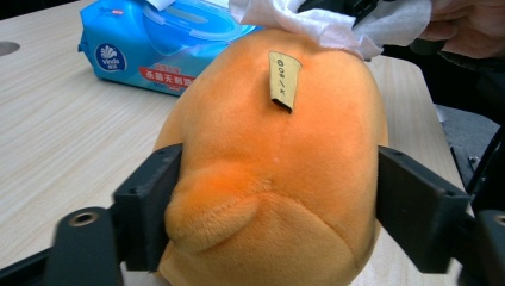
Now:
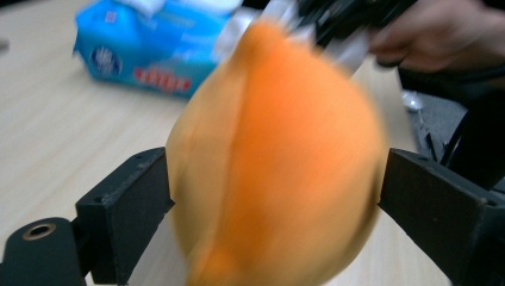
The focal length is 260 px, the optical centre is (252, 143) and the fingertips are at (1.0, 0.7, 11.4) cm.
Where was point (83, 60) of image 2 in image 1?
[89, 55]
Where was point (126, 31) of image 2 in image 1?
[133, 25]
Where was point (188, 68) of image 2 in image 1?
[196, 64]
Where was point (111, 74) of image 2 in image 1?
[116, 71]
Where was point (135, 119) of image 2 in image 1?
[138, 119]
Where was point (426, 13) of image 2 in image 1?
out of view
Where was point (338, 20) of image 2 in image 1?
out of view
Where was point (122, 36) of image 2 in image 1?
[128, 30]
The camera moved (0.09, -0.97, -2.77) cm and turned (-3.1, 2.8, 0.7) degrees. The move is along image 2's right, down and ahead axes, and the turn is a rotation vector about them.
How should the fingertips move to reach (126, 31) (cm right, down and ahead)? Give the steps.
Match in image 1: (133, 25)
Lens distortion: small
Without the rotation = (133, 25) rotated by (3.1, -2.8, -0.7) degrees = (112, 6)
Parallax in y = 6 - 31 = -25 px
Pixels from centre = 6 - 143 = -137 px
Depth = (focal length * move down - pixels from centre * move ahead) / parallax = (260 * (-0.97) - (-137) * (-2.77)) / (-25) = (-252.2 - 379.49) / (-25) = -631.69 / (-25) = 25.3 cm
Right of the camera ~ -12.3 cm
Down from the camera ~ -11.0 cm
Offset = (right, down, depth) - fingertips = (-12.3, -11.0, 25.3) - (1.0, 0.7, 11.4) = (-13.3, -11.7, 13.9) cm
If I closed now, would that point be between the fingertips? no
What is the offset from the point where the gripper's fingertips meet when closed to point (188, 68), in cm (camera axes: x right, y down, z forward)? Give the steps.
Match in image 1: (196, 64)
Lens distortion: small
Without the rotation = (196, 64) rotated by (3.1, -2.8, -0.7) degrees = (180, 48)
Parallax in y = 48 - 68 = -20 px
Pixels from centre = 48 - 143 = -95 px
Depth = (focal length * move down - pixels from centre * move ahead) / parallax = (260 * (-0.97) - (-95) * (-2.77)) / (-20) = (-252.2 - 263.15) / (-20) = -515.35 / (-20) = 25.8 cm
Right of the camera = (x - centre x) * depth / focal length = (188 - 252) * 25.8 / 260 = -6.4 cm
Down from the camera = (y - centre y) * depth / focal length = (68 - 143) * 25.8 / 260 = -7.4 cm
Offset = (right, down, depth) - fingertips = (-6.4, -7.4, 25.8) - (1.0, 0.7, 11.4) = (-7.4, -8.1, 14.4) cm
If I closed now, would that point be between the fingertips? no
